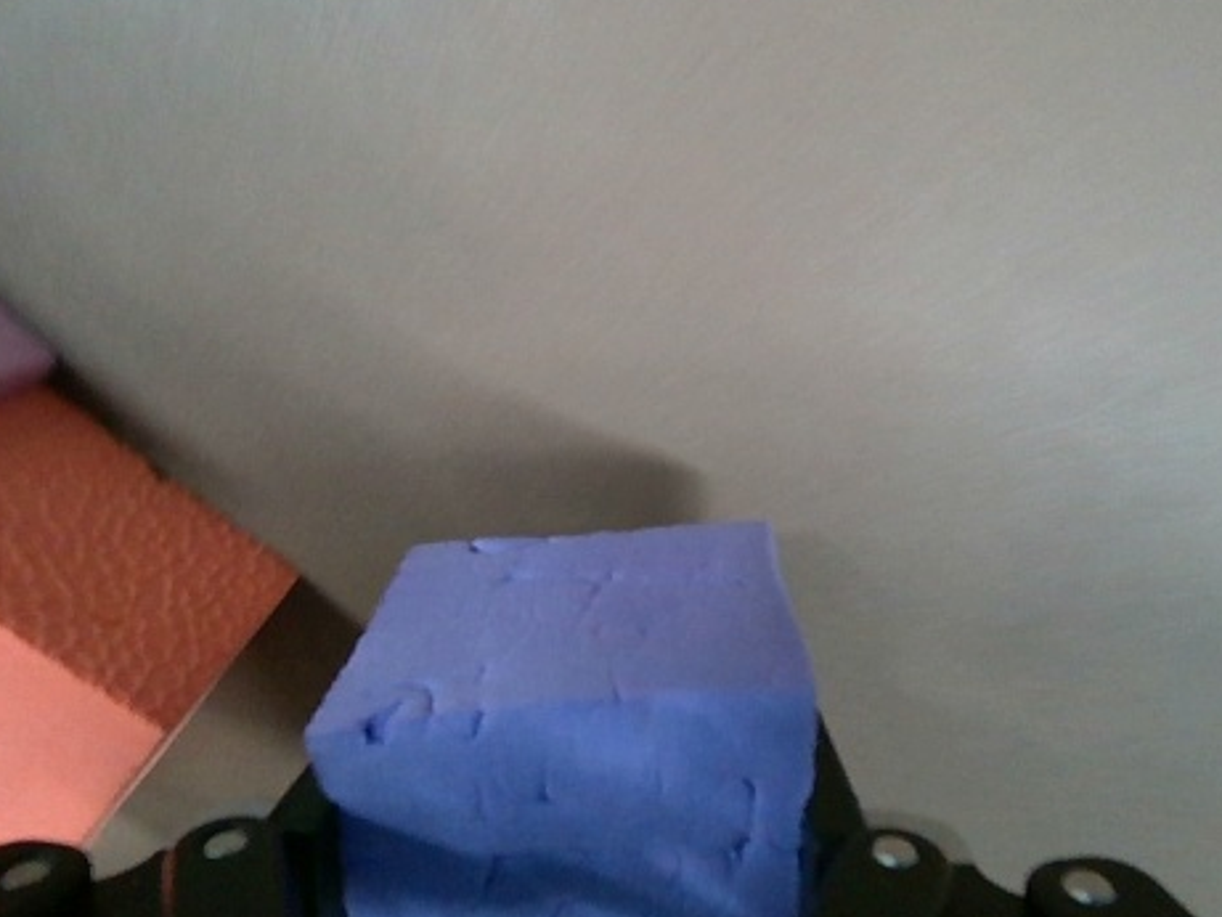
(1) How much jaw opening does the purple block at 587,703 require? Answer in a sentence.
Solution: For the purple block at 587,703, the width is 61 mm.
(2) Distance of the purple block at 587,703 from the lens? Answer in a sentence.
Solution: The camera's distance to the purple block at 587,703 comes out to 119 mm.
